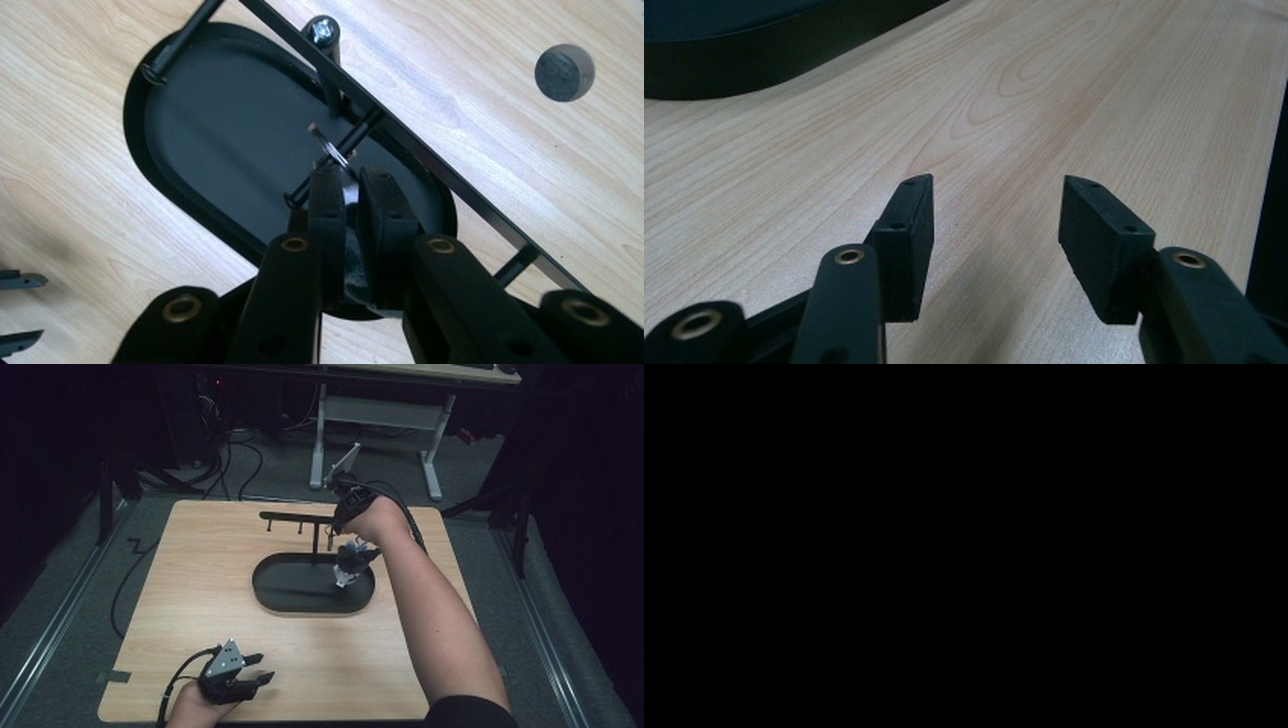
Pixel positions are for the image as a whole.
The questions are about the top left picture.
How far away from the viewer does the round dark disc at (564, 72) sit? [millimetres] 277 mm
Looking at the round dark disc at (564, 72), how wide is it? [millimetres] 49 mm
